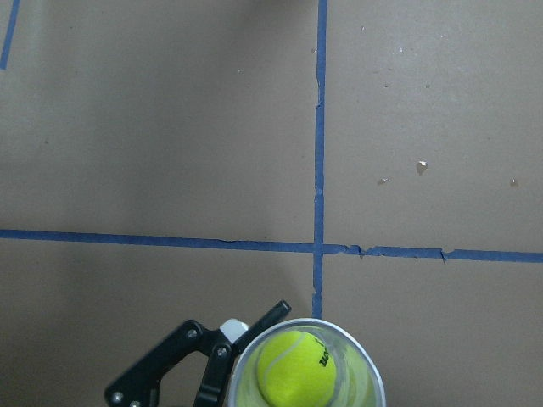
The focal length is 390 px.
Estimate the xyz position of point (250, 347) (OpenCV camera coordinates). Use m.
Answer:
(-0.012, 0.080, 0.217)

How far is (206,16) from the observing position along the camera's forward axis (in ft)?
1.578

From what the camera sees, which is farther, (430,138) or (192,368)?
(430,138)

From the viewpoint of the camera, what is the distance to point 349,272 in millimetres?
404

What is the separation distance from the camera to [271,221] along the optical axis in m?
0.422

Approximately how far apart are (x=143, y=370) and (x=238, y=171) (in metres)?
0.264

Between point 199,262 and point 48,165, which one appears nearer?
point 199,262

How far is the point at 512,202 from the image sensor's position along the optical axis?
405 mm

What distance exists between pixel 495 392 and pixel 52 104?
573 mm

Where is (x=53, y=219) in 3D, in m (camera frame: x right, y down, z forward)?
(-0.247, 0.019, 0.443)

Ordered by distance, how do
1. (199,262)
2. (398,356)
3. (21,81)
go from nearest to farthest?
1. (398,356)
2. (199,262)
3. (21,81)

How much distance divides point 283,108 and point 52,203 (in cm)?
28.5

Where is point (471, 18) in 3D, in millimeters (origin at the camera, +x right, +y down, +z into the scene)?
(229, -213, 452)

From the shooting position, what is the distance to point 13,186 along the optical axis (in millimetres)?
456

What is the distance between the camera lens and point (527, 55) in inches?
17.20

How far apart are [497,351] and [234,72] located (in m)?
0.405

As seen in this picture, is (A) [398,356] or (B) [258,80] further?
(B) [258,80]

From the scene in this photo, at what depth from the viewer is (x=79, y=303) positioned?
421mm

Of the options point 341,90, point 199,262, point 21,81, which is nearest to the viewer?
point 199,262

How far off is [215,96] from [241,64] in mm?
50

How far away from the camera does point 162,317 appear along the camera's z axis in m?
0.410

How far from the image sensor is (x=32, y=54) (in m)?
0.491

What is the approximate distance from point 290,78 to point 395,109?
0.124m
